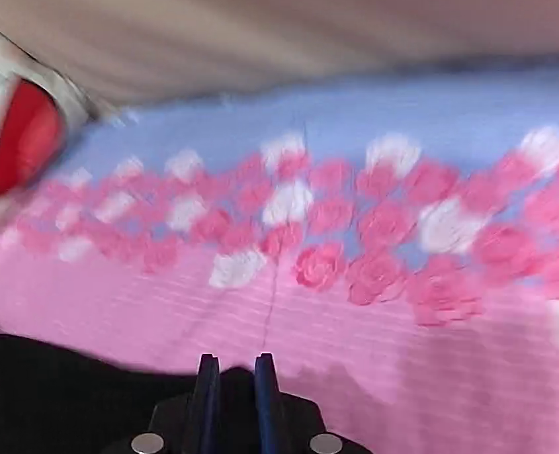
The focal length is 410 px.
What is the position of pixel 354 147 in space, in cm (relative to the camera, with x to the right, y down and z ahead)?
(5.2, -5.5, 27.8)

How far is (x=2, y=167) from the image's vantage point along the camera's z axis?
49.3cm

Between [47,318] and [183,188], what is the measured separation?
0.159 metres

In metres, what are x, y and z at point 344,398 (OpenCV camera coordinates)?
(0.029, 0.071, 0.160)

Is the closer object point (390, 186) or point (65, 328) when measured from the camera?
point (390, 186)

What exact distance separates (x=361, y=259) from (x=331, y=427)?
0.088 meters

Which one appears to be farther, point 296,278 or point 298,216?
point 298,216

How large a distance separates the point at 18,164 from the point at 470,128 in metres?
0.574

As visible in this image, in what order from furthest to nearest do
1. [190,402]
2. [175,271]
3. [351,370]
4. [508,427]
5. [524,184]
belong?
[175,271], [524,184], [351,370], [508,427], [190,402]

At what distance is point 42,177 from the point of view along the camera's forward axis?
571 millimetres

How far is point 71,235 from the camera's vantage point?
0.376 m

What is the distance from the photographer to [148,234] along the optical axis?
312 millimetres

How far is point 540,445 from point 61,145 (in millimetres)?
655

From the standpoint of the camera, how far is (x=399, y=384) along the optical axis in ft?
0.509

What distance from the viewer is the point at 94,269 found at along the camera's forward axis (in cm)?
31.2

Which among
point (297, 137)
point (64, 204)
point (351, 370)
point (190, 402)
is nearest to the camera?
point (190, 402)

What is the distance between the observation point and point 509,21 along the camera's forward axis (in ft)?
0.652

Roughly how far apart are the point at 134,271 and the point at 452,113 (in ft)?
0.826

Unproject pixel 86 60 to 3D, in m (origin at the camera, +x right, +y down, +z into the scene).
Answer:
(-0.226, -0.207, 0.426)

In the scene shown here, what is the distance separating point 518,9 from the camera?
0.183 meters

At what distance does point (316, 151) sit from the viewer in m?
0.292

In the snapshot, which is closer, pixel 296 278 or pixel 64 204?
pixel 296 278

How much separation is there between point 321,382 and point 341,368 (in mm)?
11
